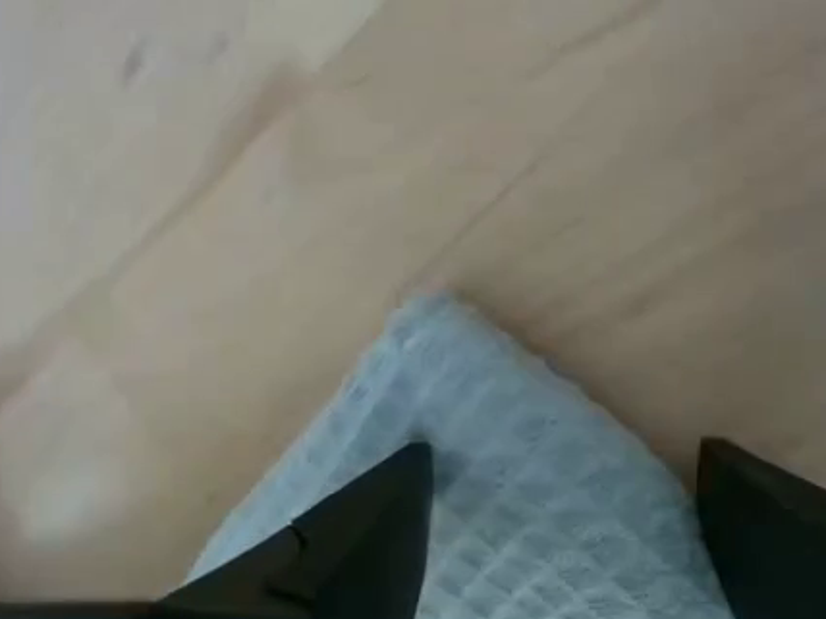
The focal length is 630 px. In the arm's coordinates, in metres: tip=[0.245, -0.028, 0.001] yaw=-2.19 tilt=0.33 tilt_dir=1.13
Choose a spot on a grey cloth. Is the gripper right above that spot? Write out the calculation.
Grey cloth: pixel (570, 604)
Spot straight below the gripper: (558, 462)
Error right in the image: about 0.005 m
Error up in the image: about -0.025 m
Image right, in the arm's axes = (cos(yaw), sin(yaw)) = (cos(-2.19), sin(-2.19)) = (-0.580, -0.814)
Image up, in the arm's axes = (-sin(yaw), cos(yaw)) = (0.814, -0.580)
Move = error right * image right + error up * image up = 0.005 * (-0.580, -0.814) + (-0.025) * (0.814, -0.580) = (-0.023, 0.010) m
Goal = tip + move = (0.245, -0.028) + (-0.023, 0.010) = (0.222, -0.018) m
Length of the move = sqrt((-0.023)^2 + 0.010^2) = 0.025 m
Lined up (within 0.02 m)? 0.025 >= 0.02, so no
